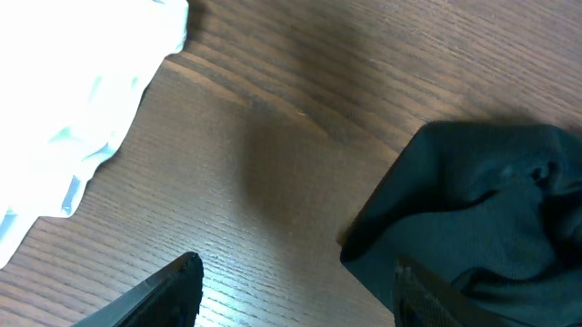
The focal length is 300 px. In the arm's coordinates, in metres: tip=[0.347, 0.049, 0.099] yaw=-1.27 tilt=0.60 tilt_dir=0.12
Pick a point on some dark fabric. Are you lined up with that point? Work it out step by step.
Dark fabric: pixel (471, 209)
Going straight down, the gripper lands at: (272, 233)
Offset right in the picture: about 0.147 m
Offset up in the picture: about 0.017 m
Picture right, in the arm's axes = (cos(yaw), sin(yaw)) = (cos(-1.27), sin(-1.27)) = (0.296, -0.955)
Picture up, in the arm's axes = (-sin(yaw), cos(yaw)) = (0.955, 0.296)
Move = offset right * picture right + offset up * picture up = 0.147 * (0.296, -0.955) + 0.017 * (0.955, 0.296) = (0.060, -0.135) m
New position = tip + move = (0.347, 0.049) + (0.060, -0.135) = (0.407, -0.086) m
Distance to move = sqrt(0.060^2 + (-0.135)^2) = 0.148 m
Lined up (within 0.02 m)? 0.148 >= 0.02, so no
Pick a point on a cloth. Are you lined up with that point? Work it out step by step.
Cloth: pixel (87, 48)
Going straight down, the gripper lands at: (272, 233)
Offset right in the picture: about -0.116 m
Offset up in the picture: about 0.112 m
Picture right, in the arm's axes = (cos(yaw), sin(yaw)) = (cos(-1.27), sin(-1.27)) = (0.296, -0.955)
Picture up, in the arm's axes = (-sin(yaw), cos(yaw)) = (0.955, 0.296)
Move = offset right * picture right + offset up * picture up = -0.116 * (0.296, -0.955) + 0.112 * (0.955, 0.296) = (0.073, 0.144) m
New position = tip + move = (0.347, 0.049) + (0.073, 0.144) = (0.420, 0.193) m
Distance to move = sqrt(0.073^2 + 0.144^2) = 0.161 m
Lined up (within 0.02 m)? 0.161 >= 0.02, so no
